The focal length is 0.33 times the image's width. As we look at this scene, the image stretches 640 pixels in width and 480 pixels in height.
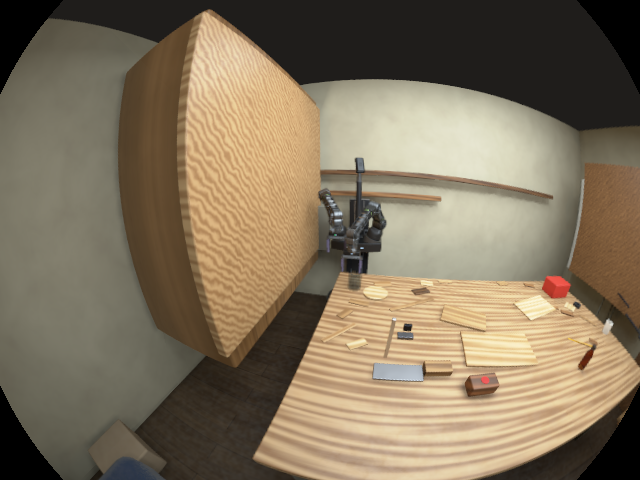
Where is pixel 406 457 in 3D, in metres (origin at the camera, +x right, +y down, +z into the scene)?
(0.270, 0.679, 0.367)

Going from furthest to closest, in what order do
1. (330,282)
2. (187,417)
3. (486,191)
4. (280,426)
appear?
(330,282) > (486,191) > (187,417) > (280,426)

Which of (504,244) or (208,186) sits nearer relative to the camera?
(208,186)

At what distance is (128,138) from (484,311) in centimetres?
231.7

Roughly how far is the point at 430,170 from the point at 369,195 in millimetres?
721

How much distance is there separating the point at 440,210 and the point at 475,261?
792 millimetres

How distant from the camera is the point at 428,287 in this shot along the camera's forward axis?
4.602 feet

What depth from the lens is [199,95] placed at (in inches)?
21.15

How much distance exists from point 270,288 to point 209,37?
132.2 centimetres

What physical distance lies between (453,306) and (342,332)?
2.431ft

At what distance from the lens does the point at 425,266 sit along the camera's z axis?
2223mm

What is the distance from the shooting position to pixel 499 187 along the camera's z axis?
163.0 cm

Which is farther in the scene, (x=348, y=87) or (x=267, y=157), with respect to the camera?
(x=348, y=87)

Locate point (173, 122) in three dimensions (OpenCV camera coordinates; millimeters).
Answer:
(-564, -452, 590)

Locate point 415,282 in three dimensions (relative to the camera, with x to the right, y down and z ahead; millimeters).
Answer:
(732, 326, 1490)

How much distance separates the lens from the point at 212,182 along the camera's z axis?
701 millimetres

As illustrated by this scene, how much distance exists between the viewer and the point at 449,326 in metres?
0.97

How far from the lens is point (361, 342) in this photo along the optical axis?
93.1 centimetres

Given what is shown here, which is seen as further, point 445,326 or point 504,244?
point 504,244

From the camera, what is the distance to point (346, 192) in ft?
7.00

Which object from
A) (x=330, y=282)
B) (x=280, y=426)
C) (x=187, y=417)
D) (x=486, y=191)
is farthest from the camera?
(x=330, y=282)

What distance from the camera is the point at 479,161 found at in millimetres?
1721

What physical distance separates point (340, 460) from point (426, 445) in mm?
285
